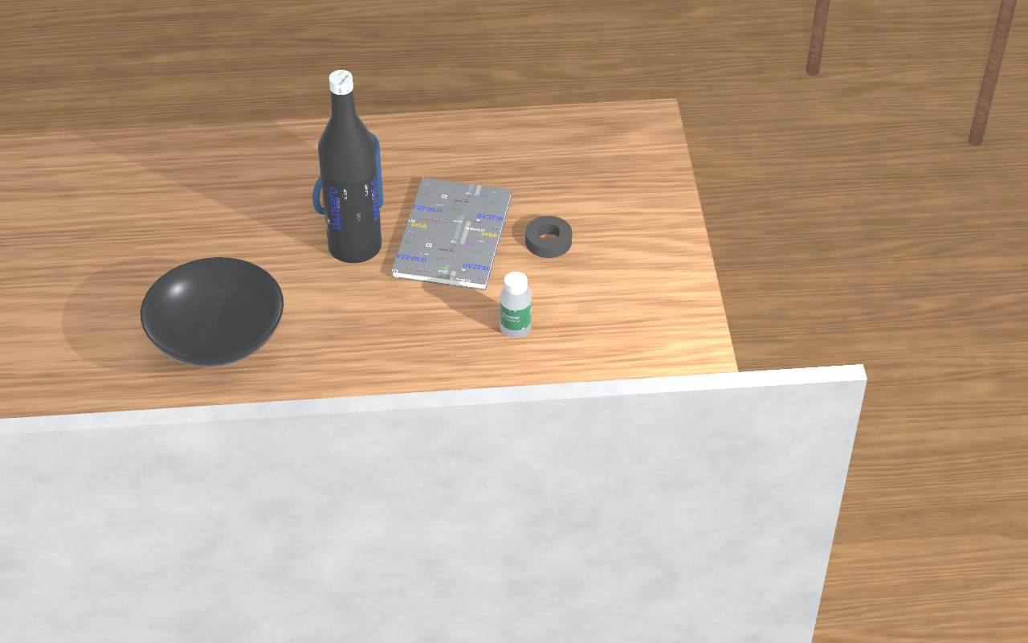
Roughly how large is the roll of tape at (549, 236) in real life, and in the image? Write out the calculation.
Actual size ≈ 6.4 cm
Edge pixels: (525, 236), (571, 236)
Size in the image = 571 - 525 = 46 px
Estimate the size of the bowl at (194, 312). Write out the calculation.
Actual size ≈ 18.7 cm
Edge pixels: (140, 312), (282, 312)
Size in the image = 282 - 140 = 142 px
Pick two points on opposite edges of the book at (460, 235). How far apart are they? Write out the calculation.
Actual size ≈ 13.6 cm
Edge pixels: (407, 221), (497, 246)
Size in the image = √((497 - 407)² + (246 - 221)²) = 93 px
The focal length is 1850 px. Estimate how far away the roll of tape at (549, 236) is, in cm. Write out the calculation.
Depth = focal length · actual size / size in the image = 1850 · 6.4 / 46 = 257.4 cm
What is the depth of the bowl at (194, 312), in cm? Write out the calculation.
Depth = focal length · actual size / size in the image = 1850 · 18.7 / 142 = 243.6 cm
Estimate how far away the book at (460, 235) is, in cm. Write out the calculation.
Depth = focal length · actual size / size in the image = 1850 · 13.6 / 93 = 270.5 cm
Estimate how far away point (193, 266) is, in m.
2.513
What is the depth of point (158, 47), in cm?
397.7
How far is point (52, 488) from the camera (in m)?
1.822
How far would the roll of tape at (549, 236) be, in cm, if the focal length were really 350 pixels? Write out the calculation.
Depth = focal length · actual size / size in the image = 350 · 6.4 / 46 = 48.7 cm
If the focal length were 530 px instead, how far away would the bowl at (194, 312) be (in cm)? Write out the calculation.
Depth = focal length · actual size / size in the image = 530 · 18.7 / 142 = 69.8 cm
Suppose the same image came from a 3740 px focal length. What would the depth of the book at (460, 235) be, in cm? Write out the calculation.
Depth = focal length · actual size / size in the image = 3740 · 13.6 / 93 = 546.9 cm
